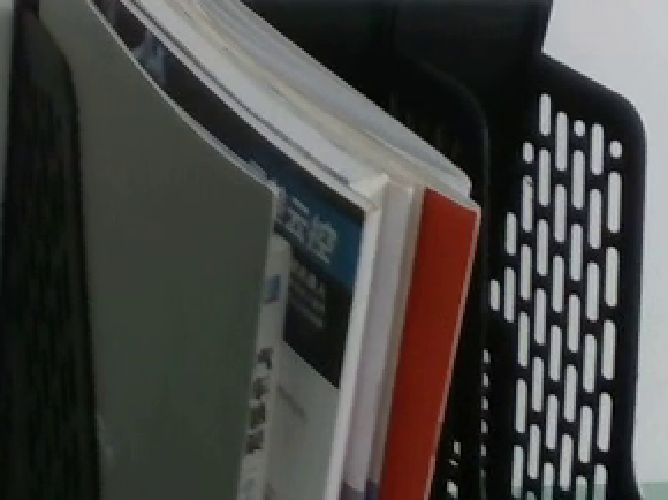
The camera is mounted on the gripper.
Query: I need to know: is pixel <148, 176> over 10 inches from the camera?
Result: yes
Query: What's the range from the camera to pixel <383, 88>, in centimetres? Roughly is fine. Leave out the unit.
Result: 64
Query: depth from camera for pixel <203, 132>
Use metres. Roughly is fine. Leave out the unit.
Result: 0.37
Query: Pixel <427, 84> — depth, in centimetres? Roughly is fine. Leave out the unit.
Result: 62
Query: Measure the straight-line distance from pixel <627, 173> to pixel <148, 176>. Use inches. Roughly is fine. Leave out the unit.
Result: 11
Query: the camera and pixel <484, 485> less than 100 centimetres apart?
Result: yes
